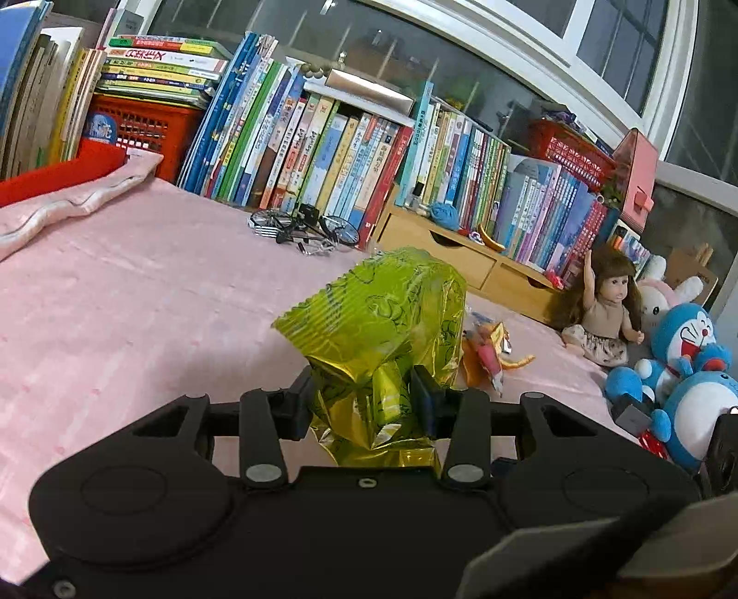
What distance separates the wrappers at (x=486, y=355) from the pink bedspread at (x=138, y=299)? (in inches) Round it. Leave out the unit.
13
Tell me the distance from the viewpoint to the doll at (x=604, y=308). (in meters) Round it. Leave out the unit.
0.60
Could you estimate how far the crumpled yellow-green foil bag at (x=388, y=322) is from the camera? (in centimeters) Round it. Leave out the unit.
14
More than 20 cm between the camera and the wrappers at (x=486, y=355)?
Yes
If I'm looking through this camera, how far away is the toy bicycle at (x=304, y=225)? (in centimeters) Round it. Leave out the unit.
53
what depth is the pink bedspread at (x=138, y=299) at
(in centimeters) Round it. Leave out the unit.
24
